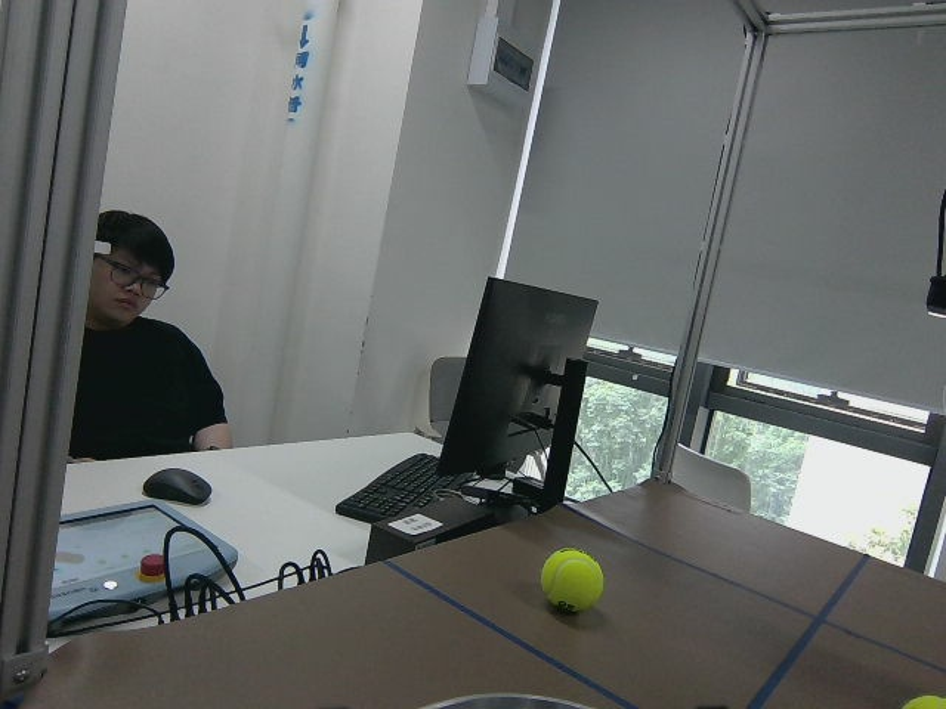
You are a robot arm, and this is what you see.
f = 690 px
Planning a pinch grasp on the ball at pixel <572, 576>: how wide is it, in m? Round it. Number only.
0.07

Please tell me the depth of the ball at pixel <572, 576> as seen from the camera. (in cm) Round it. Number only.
75

